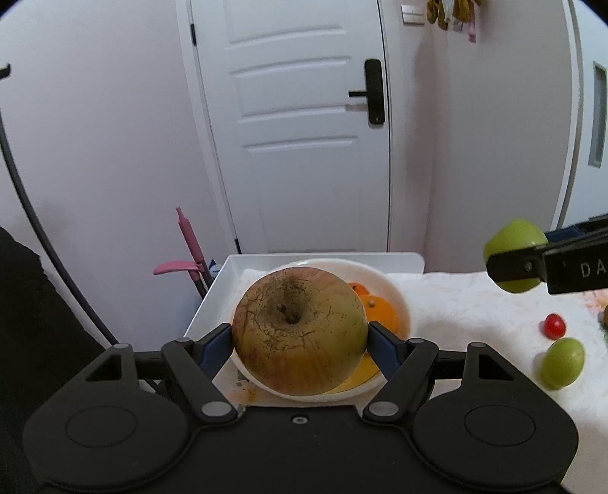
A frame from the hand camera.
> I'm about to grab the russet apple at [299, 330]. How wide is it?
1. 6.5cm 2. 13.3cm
1
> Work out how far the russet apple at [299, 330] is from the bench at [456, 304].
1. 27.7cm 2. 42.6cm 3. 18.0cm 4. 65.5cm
1
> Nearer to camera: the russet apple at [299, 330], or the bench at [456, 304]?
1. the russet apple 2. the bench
1
